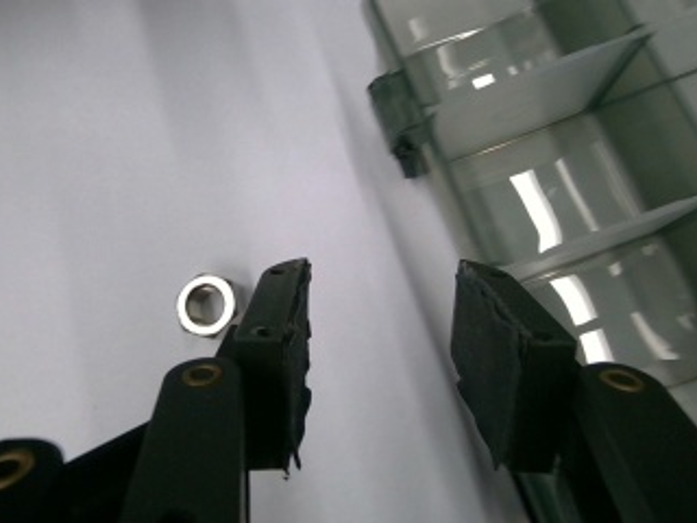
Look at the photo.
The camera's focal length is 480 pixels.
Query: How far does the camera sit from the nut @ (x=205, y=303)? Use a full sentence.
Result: In camera coordinates, the nut @ (x=205, y=303) has a depth of 170 mm.
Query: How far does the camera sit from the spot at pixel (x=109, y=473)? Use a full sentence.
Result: In camera coordinates, the spot at pixel (x=109, y=473) has a depth of 60 mm.
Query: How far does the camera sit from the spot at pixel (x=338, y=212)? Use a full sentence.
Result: In camera coordinates, the spot at pixel (x=338, y=212) has a depth of 174 mm.
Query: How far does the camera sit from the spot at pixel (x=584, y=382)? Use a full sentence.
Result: In camera coordinates, the spot at pixel (x=584, y=382) has a depth of 67 mm.
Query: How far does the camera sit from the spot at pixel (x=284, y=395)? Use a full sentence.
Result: In camera coordinates, the spot at pixel (x=284, y=395) has a depth of 72 mm.
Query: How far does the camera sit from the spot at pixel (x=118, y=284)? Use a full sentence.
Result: In camera coordinates, the spot at pixel (x=118, y=284) has a depth of 178 mm.
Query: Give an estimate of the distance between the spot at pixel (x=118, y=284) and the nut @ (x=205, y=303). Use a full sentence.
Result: distance from the spot at pixel (x=118, y=284) to the nut @ (x=205, y=303) is roughly 37 mm
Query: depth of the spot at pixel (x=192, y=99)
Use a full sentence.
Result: The distance between the lens and the spot at pixel (x=192, y=99) is 191 mm.
